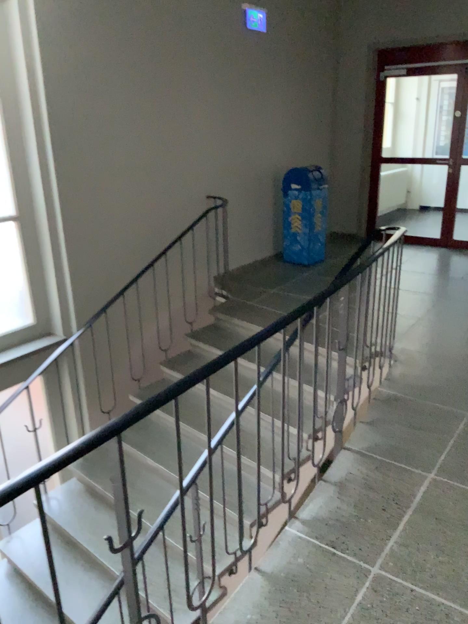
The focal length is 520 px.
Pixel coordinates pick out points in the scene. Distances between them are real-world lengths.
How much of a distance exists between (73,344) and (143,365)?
26.0 inches

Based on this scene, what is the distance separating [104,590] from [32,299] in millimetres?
2130

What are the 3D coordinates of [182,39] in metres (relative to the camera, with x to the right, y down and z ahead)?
(-0.44, -2.33, 4.57)

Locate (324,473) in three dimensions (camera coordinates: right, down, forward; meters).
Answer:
(0.43, 0.79, 2.45)

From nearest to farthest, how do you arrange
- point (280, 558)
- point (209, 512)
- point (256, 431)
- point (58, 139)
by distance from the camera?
point (280, 558)
point (256, 431)
point (209, 512)
point (58, 139)

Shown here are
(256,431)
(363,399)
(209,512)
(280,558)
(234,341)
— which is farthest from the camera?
(234,341)

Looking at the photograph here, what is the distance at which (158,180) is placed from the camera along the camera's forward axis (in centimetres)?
464

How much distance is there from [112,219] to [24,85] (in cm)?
116

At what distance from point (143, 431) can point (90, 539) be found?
2.61 ft

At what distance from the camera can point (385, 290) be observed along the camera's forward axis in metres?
3.23

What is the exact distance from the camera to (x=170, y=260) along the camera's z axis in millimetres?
4863

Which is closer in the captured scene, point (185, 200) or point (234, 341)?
point (234, 341)

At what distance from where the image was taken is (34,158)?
12.3ft

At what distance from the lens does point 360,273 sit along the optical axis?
2.66 meters

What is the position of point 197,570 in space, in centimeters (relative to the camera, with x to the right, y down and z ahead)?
(-18, 137, 270)

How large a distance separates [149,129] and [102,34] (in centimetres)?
80

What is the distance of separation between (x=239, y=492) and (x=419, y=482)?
86 centimetres

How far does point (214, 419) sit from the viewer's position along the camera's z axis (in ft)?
12.6

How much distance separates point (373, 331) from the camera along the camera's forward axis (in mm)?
3080

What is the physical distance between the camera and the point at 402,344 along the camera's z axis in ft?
13.0

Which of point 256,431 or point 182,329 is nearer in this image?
point 256,431

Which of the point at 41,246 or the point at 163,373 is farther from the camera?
the point at 163,373

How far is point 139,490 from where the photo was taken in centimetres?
340
